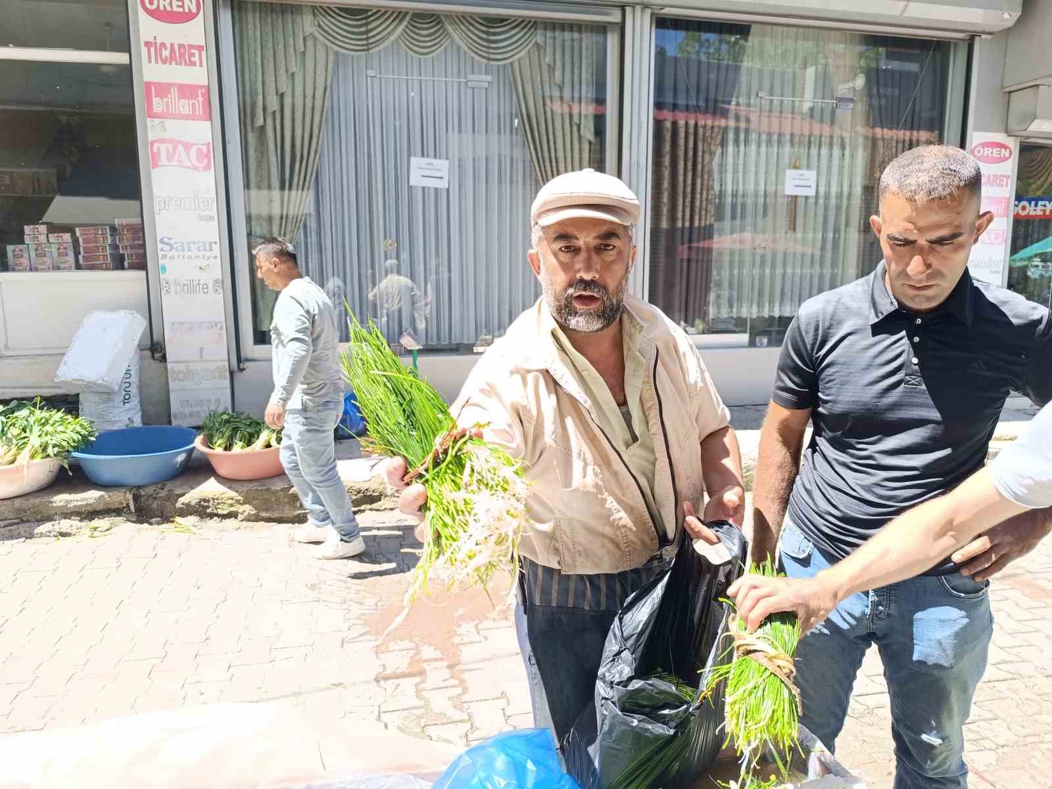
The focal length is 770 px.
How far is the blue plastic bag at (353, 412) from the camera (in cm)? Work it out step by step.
Endpoints: (347, 391), (352, 438)
Physical size ≈ 37.6 cm
Size in the image = √((352 − 347)² + (438 − 391)²) = 47 px
Depth = focal length × physical size ÷ size in the image = 770 × 37.6 ÷ 47 = 616.0 cm
